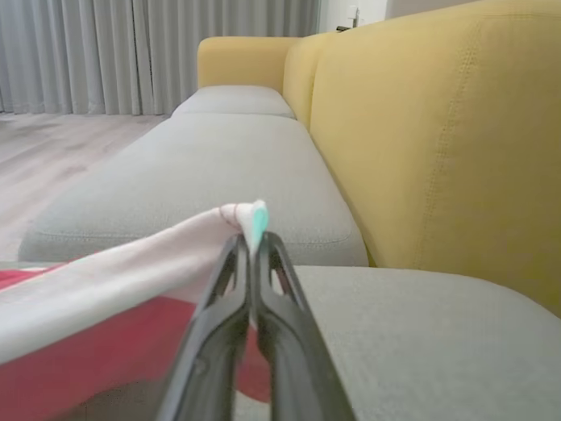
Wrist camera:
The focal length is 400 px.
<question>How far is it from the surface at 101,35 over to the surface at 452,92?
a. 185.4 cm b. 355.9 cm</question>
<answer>b</answer>
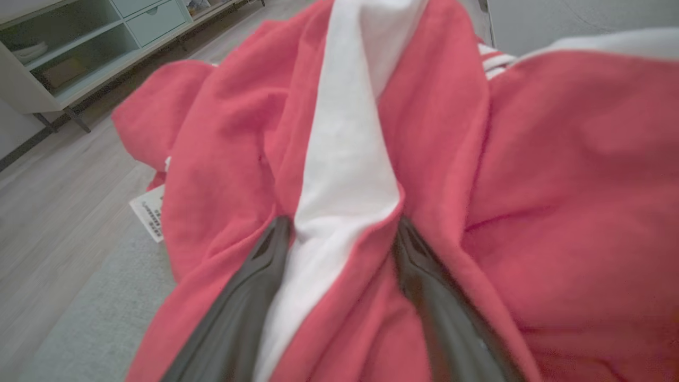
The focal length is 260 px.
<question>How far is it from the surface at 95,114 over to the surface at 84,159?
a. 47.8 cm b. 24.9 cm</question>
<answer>a</answer>
